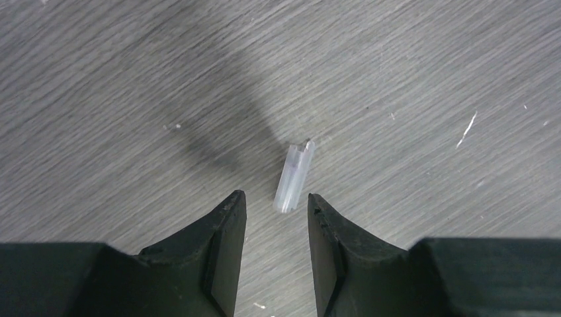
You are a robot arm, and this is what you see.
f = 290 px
Is point column 328, row 271 set back farther from the camera than point column 215, row 33? (Y/N)
Answer:
N
How far does point column 296, row 261 lie from the point of view of this shot? [centimeters]
Answer:
20.0 cm or so.
What's the distance from my viewpoint to point column 43, row 20? [centimeters]
Answer:
It's 11.8 cm away.
How far off is point column 235, row 95 from whoever took this picture? [centimeters]
Answer:
Close to 14.6 cm.
